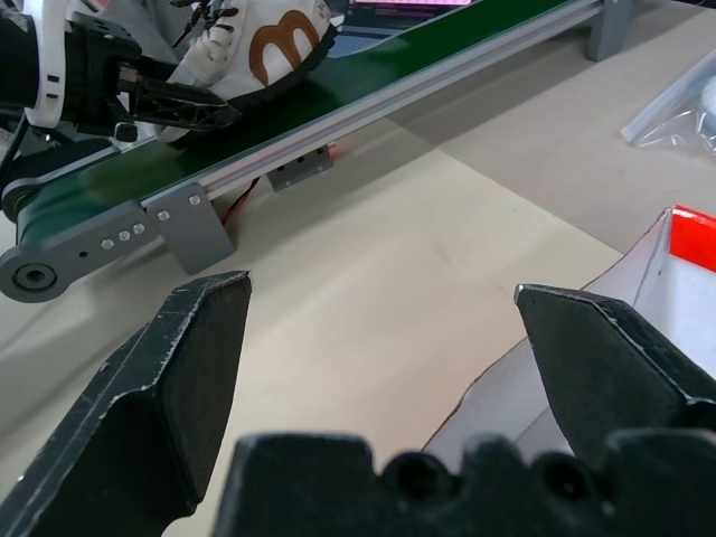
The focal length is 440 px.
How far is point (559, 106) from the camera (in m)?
0.396
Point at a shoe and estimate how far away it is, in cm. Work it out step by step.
Position in the image: (260, 47)
Edge pixels: (184, 55), (324, 55)
Size in the image = 324 - 184 = 140 px
Real size ≈ 10.4 cm
Depth = focal length × real size / size in the image = 440 × 10.4 / 140 = 32.7 cm
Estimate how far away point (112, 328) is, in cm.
31.6
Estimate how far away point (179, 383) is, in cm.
6.3
